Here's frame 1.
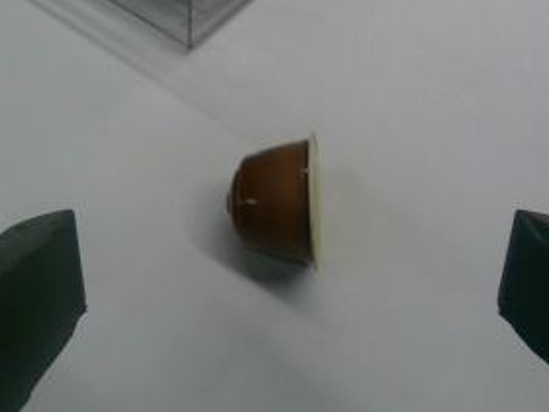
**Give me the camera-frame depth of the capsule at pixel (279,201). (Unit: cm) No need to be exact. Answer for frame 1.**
roughly 15 cm

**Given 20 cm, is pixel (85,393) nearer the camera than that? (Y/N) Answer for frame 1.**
Y

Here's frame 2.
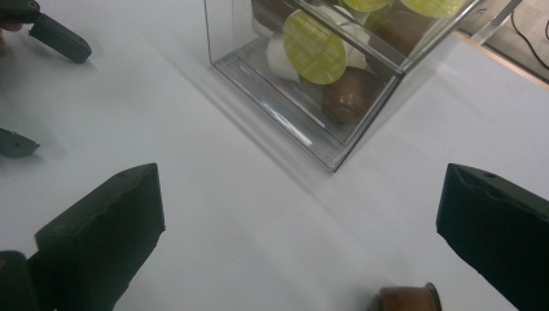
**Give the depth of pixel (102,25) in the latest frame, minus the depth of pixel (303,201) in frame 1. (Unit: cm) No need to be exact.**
13 cm

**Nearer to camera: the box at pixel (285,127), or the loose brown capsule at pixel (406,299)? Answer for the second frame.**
the loose brown capsule

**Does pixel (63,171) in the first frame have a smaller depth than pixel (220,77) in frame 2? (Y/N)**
Y

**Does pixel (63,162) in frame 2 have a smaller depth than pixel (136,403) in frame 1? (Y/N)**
N

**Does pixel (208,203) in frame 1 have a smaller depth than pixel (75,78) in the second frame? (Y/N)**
Y

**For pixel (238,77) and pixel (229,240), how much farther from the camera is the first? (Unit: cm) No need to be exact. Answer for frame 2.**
roughly 7 cm

